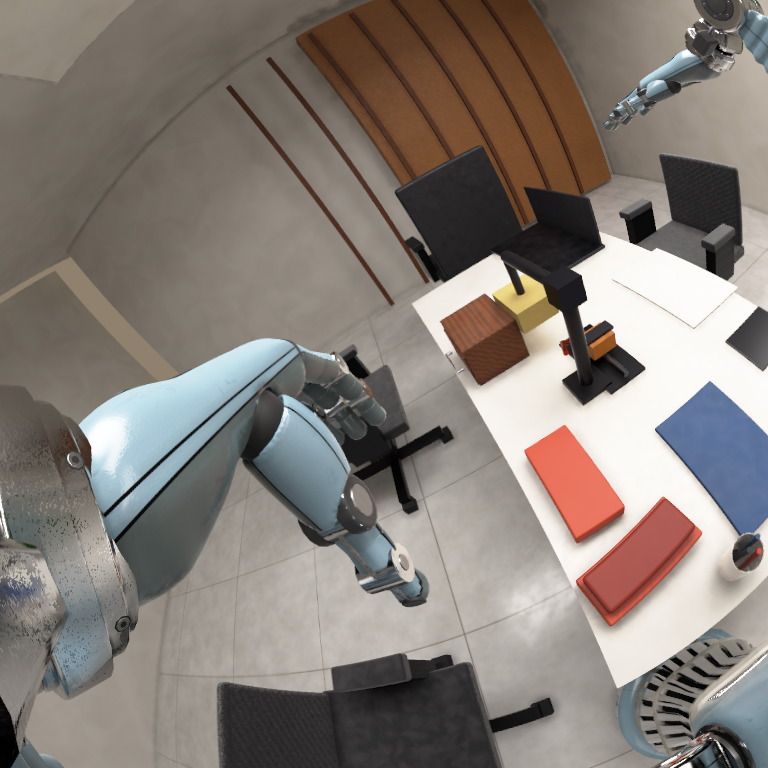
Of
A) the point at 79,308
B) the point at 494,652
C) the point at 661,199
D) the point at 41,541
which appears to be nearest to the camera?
the point at 41,541

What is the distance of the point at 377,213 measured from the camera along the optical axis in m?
3.233

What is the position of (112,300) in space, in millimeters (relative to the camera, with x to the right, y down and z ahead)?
(-3315, -1020, 3122)

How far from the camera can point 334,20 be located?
180.3 cm

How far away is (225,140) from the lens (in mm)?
2500

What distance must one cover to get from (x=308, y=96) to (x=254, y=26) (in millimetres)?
960

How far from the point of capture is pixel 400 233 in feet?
11.133

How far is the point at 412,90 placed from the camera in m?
2.328

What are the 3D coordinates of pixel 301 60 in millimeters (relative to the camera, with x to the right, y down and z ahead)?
(-802, -3144, 2154)

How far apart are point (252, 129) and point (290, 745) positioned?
4.152 meters

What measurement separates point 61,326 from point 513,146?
17.636ft

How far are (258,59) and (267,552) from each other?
4409 mm

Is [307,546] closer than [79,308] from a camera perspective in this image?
Yes

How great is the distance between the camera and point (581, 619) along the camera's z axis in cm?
94.6

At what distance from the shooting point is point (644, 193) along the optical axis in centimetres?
251.1

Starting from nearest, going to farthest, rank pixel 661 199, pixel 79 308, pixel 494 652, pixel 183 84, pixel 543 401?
pixel 543 401 < pixel 494 652 < pixel 183 84 < pixel 661 199 < pixel 79 308

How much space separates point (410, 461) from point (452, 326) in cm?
114.4

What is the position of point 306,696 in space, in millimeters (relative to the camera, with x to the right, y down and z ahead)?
(-239, 965, 712)

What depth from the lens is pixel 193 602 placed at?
215.2cm

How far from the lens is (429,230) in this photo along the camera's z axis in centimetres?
183.0

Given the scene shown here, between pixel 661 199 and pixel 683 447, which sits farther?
pixel 661 199

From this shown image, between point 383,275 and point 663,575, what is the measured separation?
362.7 centimetres

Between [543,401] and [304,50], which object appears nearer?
[543,401]
